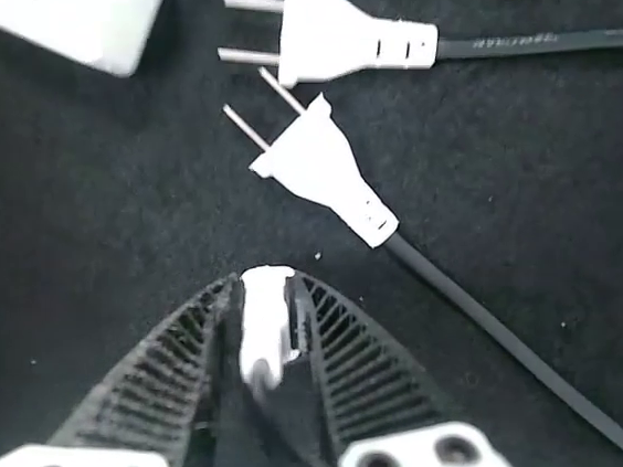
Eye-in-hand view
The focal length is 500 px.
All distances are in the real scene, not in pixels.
est. distance point (243,333) to point (475,321):
6.2 centimetres
point (475,321) depth estimate:
13.5 centimetres
range to point (337,179):
12.0 centimetres
point (218,264) distance from lens:
13.4 centimetres
point (97,27) camera distance:
10.3 centimetres
point (414,159) z-depth:
12.8 centimetres
point (284,56) observed depth:
11.5 centimetres
